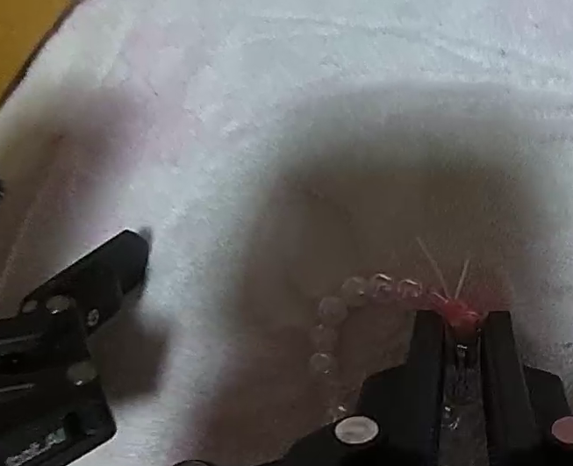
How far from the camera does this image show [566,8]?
6.85 inches

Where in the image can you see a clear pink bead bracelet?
(354, 288)

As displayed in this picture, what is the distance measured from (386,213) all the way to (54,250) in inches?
4.99

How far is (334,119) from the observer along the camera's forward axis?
17.6 centimetres

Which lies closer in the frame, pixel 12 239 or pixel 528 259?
pixel 528 259

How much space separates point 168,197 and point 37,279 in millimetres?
62

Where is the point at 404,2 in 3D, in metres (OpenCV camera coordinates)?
(0.044, -0.093, 0.200)

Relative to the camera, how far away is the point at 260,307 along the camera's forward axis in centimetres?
15.4

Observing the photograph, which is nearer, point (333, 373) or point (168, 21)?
point (333, 373)

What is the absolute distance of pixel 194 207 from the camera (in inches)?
7.12

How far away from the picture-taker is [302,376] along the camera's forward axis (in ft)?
0.459

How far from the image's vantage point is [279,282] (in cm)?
15.6

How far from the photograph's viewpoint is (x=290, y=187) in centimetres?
17.0

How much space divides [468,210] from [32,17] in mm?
259

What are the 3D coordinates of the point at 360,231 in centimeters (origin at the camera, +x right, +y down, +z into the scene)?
(2.1, 0.0, 15.4)

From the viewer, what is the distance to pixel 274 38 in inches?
8.30

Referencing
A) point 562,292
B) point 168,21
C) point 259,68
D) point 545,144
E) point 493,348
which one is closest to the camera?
point 493,348

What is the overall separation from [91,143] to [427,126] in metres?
0.140
